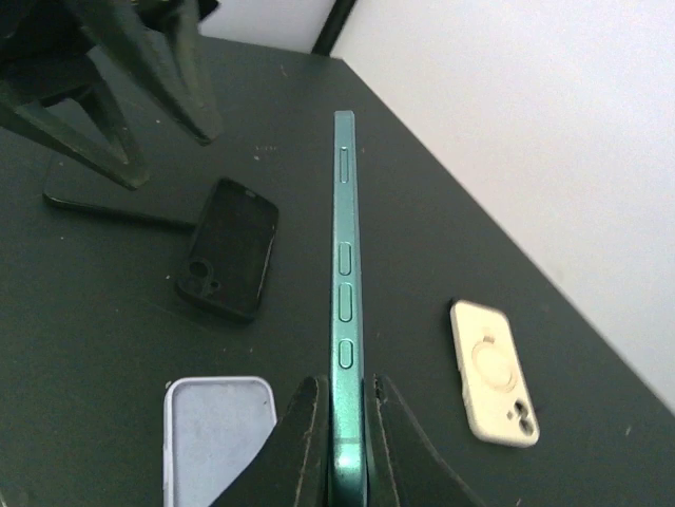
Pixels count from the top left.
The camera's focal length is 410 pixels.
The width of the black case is seven centimetres.
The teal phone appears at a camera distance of eleven centimetres.
